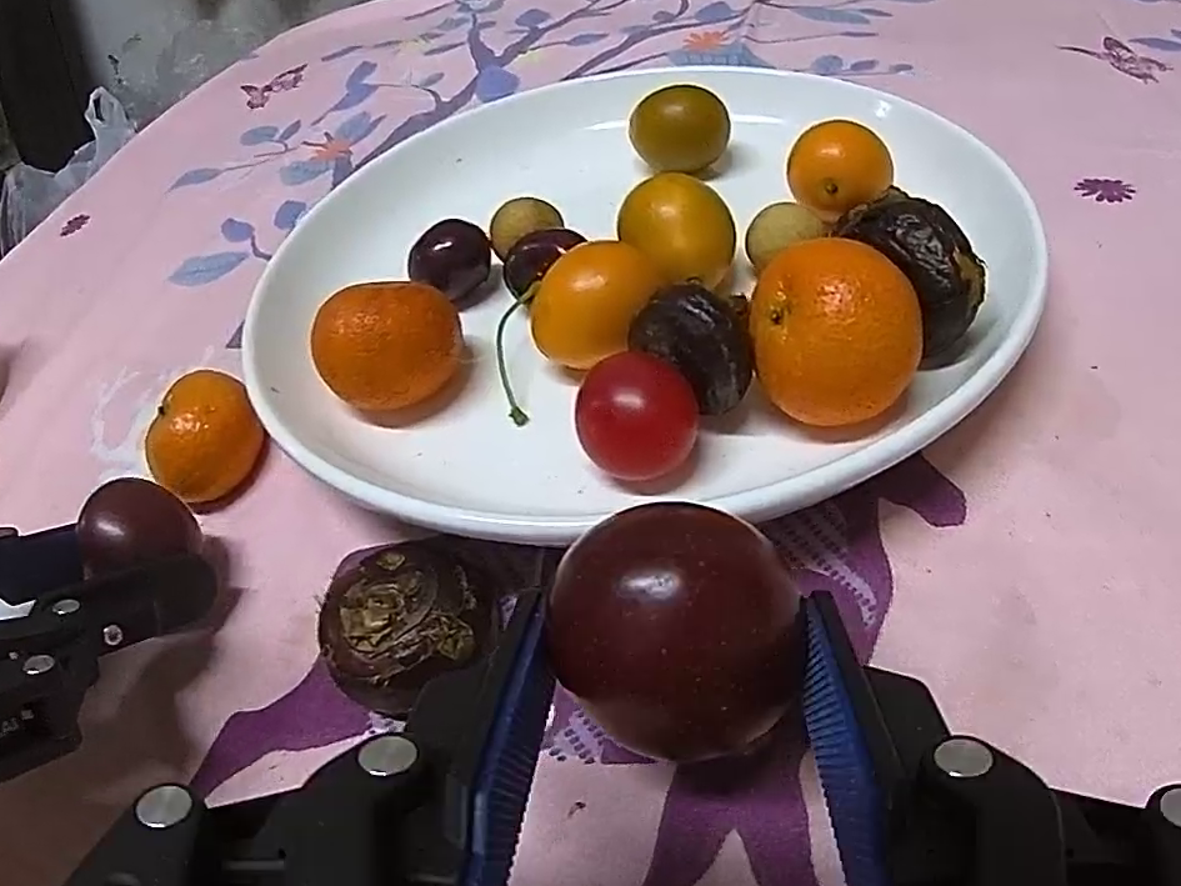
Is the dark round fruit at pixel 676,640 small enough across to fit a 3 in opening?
yes

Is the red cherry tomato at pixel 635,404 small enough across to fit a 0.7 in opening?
no

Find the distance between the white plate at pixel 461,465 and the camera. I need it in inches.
Its depth is about 7.9 in.

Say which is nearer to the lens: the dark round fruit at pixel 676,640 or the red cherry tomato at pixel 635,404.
Pretty sure it's the dark round fruit.

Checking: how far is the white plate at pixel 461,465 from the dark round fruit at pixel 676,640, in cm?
Roughly 11.6 cm in a straight line.

